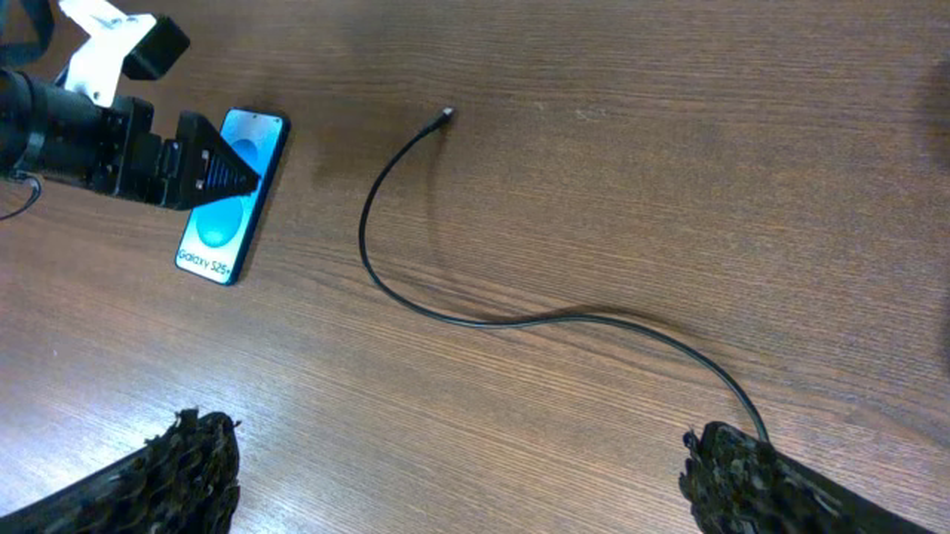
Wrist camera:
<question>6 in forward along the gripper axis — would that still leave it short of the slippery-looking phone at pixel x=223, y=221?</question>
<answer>Yes</answer>
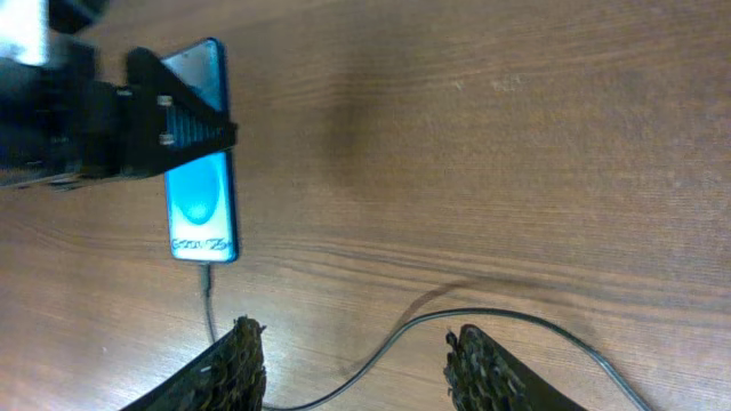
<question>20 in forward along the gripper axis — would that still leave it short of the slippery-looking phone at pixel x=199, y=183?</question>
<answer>No</answer>
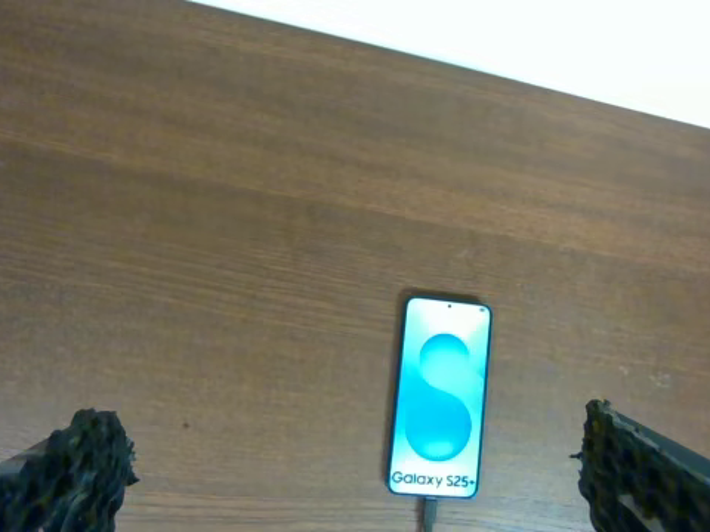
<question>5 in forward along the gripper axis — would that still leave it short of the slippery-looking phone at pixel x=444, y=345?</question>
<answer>Yes</answer>
